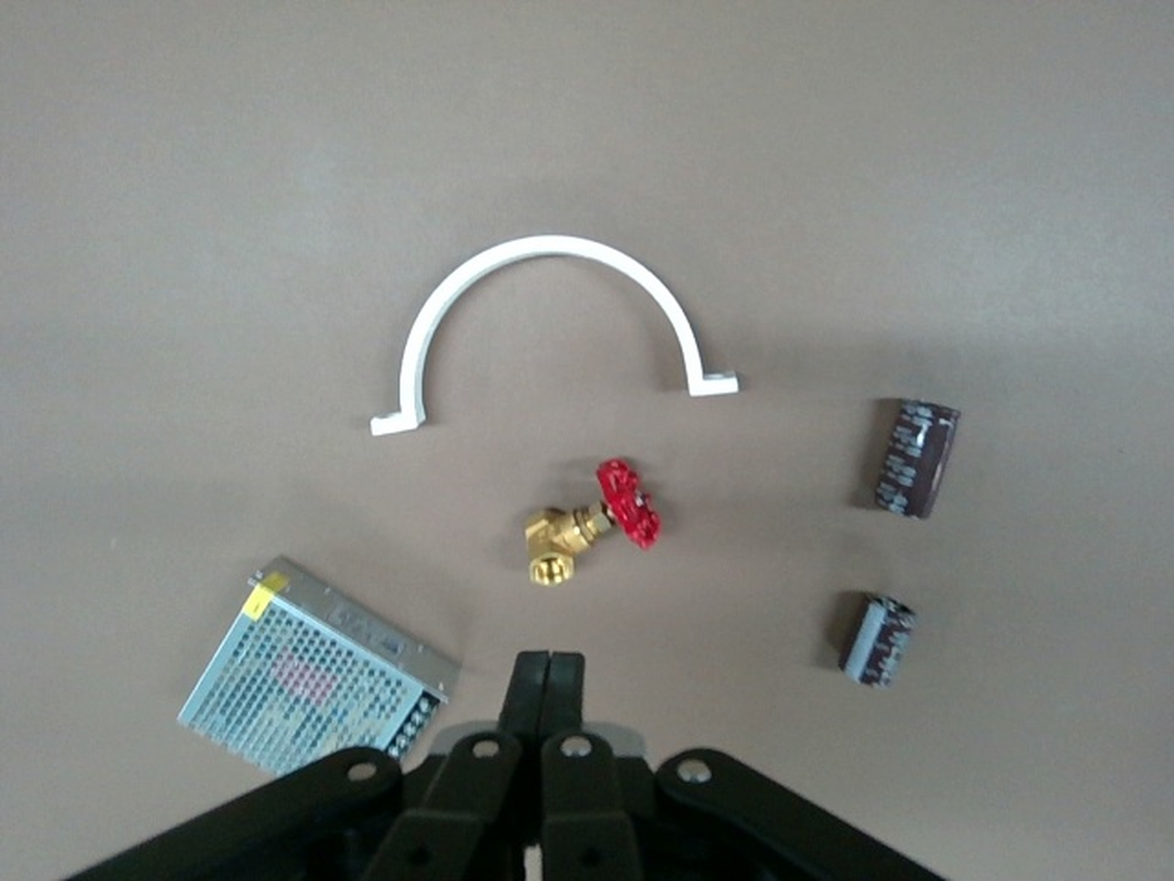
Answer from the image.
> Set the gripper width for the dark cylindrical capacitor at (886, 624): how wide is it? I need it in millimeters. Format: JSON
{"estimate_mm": 27}
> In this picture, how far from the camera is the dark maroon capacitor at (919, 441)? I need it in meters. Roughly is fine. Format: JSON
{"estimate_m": 0.38}
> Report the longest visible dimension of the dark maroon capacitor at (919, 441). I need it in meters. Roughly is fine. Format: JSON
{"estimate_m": 0.06}
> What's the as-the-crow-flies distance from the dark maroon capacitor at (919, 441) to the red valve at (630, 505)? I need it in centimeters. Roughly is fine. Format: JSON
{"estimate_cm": 16}
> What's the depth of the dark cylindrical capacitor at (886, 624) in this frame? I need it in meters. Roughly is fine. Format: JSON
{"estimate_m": 0.40}
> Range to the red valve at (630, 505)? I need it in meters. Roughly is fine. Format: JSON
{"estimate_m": 0.37}
